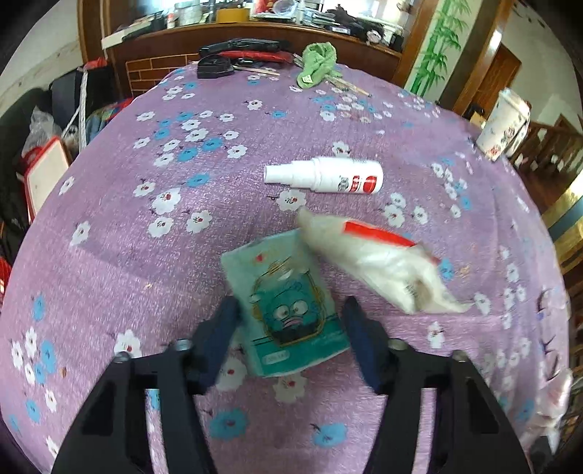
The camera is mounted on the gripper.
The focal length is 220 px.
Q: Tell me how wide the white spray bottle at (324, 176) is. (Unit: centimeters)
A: Around 2.9 cm
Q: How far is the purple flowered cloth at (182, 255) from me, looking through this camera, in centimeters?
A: Around 14.0 cm
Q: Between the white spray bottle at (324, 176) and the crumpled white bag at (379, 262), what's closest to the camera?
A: The crumpled white bag
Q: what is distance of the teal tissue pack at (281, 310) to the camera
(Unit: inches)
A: Around 4.4 in
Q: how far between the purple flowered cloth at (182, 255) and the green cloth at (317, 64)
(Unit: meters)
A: Around 0.389 m
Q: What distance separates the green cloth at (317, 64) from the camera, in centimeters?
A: Around 30.7 cm
